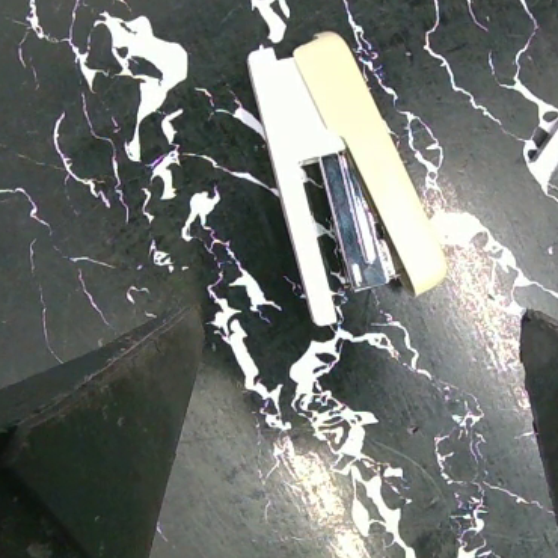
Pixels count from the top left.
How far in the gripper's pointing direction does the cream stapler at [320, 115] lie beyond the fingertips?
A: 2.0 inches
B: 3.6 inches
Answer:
B
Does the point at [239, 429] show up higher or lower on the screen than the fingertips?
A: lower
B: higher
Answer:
A
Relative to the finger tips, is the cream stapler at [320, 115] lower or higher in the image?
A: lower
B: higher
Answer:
B
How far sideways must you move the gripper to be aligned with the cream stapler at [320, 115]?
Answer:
Left: 0.6 inches
